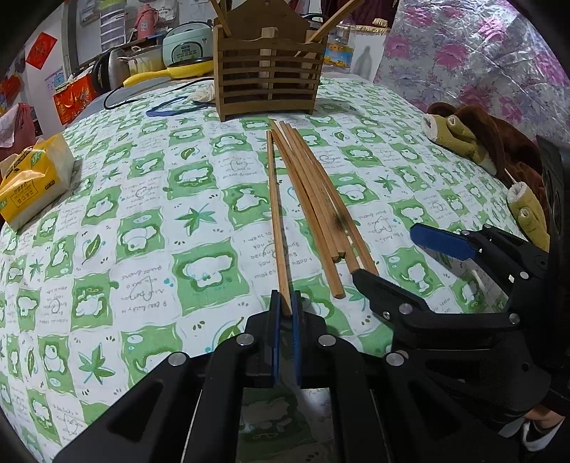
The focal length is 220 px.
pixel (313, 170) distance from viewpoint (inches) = 8
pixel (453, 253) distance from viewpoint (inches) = 5
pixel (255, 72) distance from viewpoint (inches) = 8
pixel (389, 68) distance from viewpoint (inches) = 21
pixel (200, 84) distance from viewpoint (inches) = 14
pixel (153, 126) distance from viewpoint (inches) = 9
